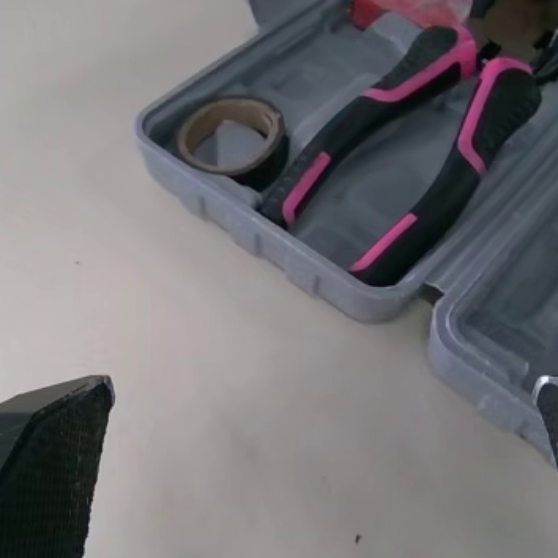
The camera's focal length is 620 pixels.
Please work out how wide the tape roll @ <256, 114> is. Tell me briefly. That'd be about 4.1 cm.
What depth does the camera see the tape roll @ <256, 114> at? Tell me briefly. The camera is 23.7 cm from the tape roll @ <256, 114>.
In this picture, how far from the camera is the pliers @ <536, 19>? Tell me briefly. I'd estimate 22.6 cm.
